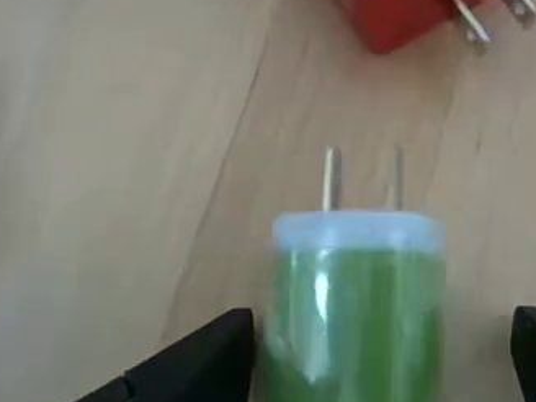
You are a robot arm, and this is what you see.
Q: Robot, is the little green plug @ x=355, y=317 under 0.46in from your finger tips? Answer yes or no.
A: No
